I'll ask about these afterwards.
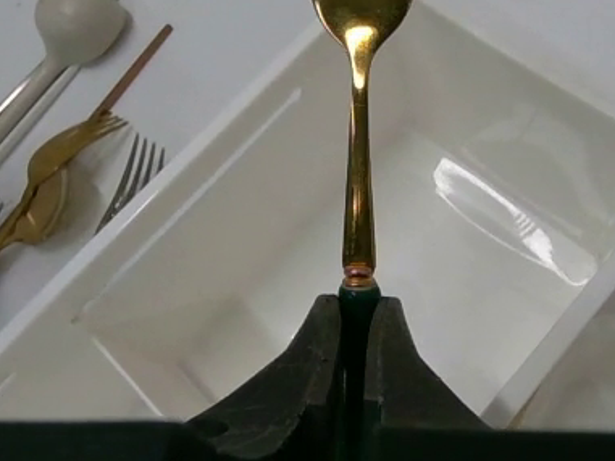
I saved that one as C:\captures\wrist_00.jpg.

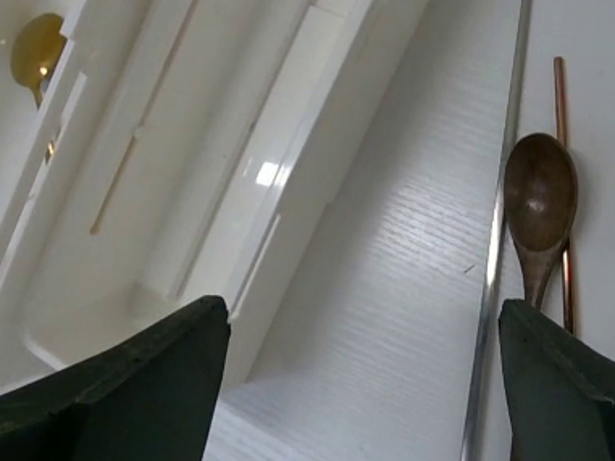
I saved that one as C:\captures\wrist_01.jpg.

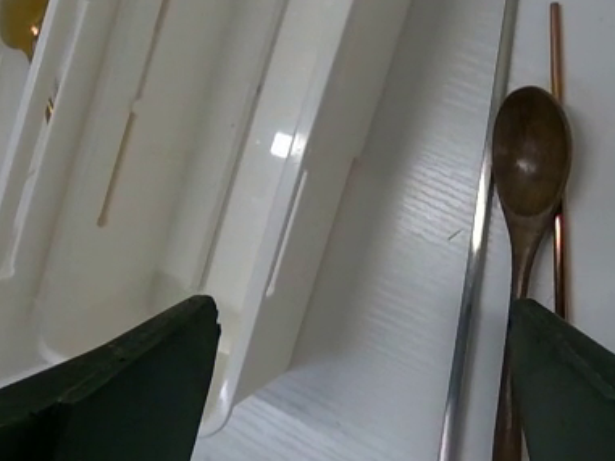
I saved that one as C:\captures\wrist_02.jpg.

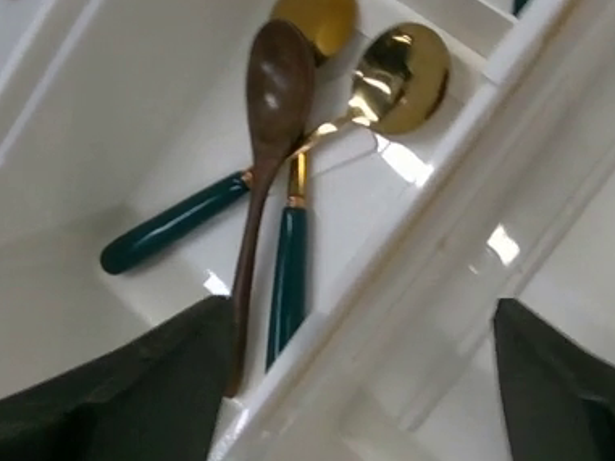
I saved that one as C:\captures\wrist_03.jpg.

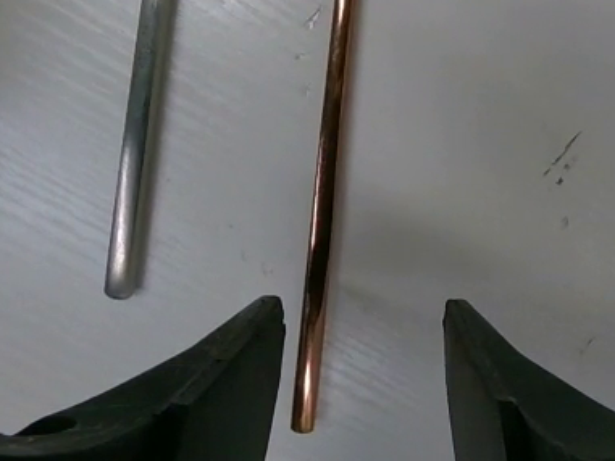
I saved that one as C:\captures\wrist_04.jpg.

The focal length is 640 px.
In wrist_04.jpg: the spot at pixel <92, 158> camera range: 167 millimeters
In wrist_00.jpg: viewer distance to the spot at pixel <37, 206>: 339 millimeters
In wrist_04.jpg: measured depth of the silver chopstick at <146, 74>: 158 millimeters
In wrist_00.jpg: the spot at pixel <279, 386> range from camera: 92 millimeters
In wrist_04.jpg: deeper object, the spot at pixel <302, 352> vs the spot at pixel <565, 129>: the spot at pixel <302, 352>
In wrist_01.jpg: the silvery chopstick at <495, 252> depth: 271 millimeters
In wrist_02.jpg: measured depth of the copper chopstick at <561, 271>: 236 millimeters
